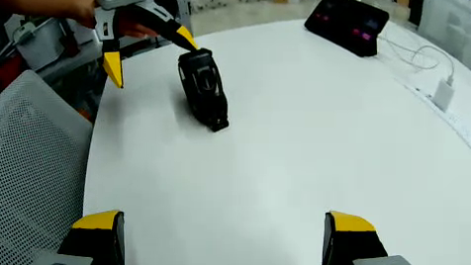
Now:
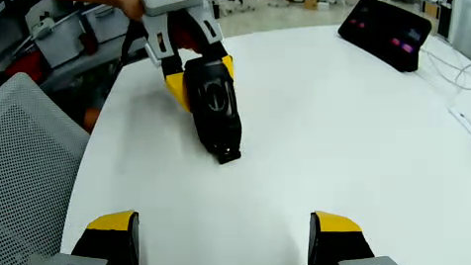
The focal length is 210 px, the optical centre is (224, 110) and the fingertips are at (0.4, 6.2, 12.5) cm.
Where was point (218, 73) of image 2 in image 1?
[207, 62]
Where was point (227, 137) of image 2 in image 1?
[217, 111]
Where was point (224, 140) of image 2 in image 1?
[215, 113]
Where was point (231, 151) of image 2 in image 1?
[222, 121]
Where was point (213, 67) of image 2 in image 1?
[203, 58]
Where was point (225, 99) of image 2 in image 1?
[213, 81]
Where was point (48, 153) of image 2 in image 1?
[58, 142]
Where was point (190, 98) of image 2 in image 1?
[187, 83]
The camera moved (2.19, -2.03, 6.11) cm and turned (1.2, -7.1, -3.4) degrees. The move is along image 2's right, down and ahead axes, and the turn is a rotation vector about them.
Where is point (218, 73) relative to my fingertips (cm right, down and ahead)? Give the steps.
In image 1: (207, 62)
Lens distortion: small
With the camera's turn undone = (207, 62) rotated by (-1.2, 7.1, 3.4) degrees = (236, 67)
Parallax in x = 236 − 218 = 18 px
Pixels from centre = 236 − 224 = 12 px
Depth = (focal length × move right − pixels from centre × move ahead) / parallax = (210 × 2.19 − 12 × 6.11) / 18 = (459.9 − 73.32) / 18 = 386.58 / 18 = 21.5 cm
Right of the camera = (x − centre x) × depth / focal length = (218 − 224) × 21.5 / 210 = -0.6 cm
Down from the camera = (y − centre y) × depth / focal length = (73 − 110) × 21.5 / 210 = -3.8 cm
Offset = (right, down, depth) − fingertips = (-0.6, -3.8, 21.5) − (0.4, 6.2, 12.5) = (-1.0, -10.0, 9.0) cm
Between the fingers? no
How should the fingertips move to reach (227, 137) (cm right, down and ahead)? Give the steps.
In image 1: (217, 111)
Lens distortion: small
With the camera's turn undone = (217, 111) rotated by (-1.2, 7.1, 3.4) degrees = (243, 116)
Parallax in y = 116 − 137 = -21 px
Pixels from centre = 116 − 110 = 6 px
Depth = (focal length × move down − pixels from centre × move ahead) / parallax = (210 × (-2.03) − 6 × 6.11) / (-21) = (-426.3 − 36.66) / (-21) = -462.96 / (-21) = 22.0 cm
Right of the camera = (x − centre x) × depth / focal length = (227 − 224) × 22.0 / 210 = 0.3 cm
Down from the camera = (y − centre y) × depth / focal length = (137 − 110) × 22.0 / 210 = 2.8 cm
Offset = (right, down, depth) − fingertips = (0.3, 2.8, 22.0) − (0.4, 6.2, 12.5) = (-0.1, -3.4, 9.5) cm
Between the fingers? no
